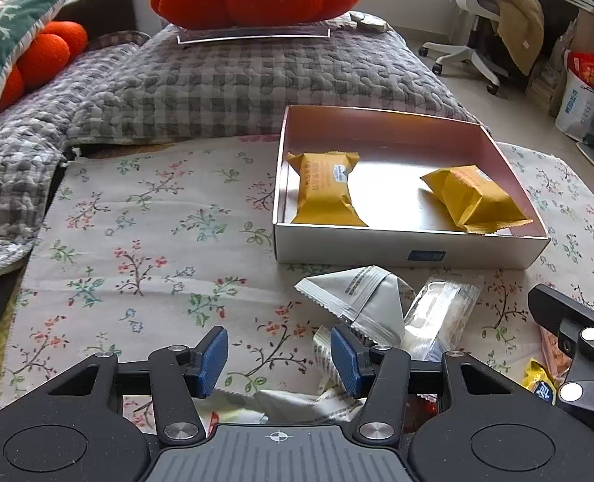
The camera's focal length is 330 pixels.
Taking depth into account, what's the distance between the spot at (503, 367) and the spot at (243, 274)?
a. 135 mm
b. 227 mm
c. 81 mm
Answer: b. 227 mm
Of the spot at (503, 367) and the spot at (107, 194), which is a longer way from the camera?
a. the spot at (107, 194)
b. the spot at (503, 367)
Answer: a. the spot at (107, 194)
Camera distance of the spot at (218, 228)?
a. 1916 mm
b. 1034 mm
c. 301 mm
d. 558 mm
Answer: c. 301 mm
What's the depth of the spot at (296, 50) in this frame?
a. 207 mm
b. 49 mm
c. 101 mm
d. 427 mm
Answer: d. 427 mm
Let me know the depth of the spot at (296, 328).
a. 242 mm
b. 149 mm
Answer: a. 242 mm
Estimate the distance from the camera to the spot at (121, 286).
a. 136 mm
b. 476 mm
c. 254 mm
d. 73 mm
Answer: c. 254 mm
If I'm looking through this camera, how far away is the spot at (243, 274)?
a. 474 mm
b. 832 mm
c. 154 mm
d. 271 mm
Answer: d. 271 mm
